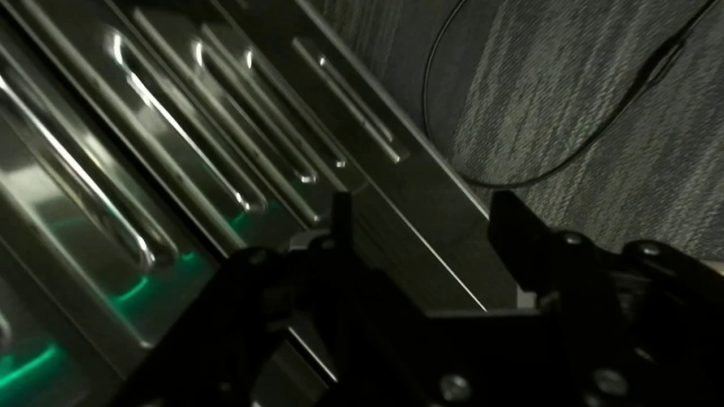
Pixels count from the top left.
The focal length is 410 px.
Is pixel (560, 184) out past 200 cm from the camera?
no

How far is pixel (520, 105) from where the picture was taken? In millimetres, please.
813 mm

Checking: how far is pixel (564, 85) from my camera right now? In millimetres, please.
776 mm

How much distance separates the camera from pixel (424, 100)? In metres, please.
0.876 m

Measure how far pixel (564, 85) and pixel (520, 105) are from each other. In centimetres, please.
8.2 cm

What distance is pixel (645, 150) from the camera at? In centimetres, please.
78.8 cm

